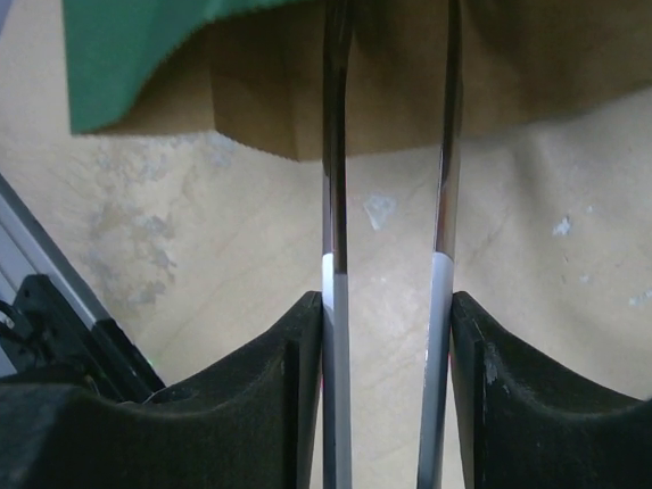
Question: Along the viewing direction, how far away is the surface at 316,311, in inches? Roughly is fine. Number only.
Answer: 5

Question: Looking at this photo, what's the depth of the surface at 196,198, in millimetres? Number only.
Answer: 303

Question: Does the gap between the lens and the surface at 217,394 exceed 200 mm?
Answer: Nope.

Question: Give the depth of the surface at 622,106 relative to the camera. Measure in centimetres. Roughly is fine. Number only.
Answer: 18

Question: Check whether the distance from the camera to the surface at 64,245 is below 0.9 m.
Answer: Yep.

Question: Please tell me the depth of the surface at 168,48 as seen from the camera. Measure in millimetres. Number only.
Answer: 122

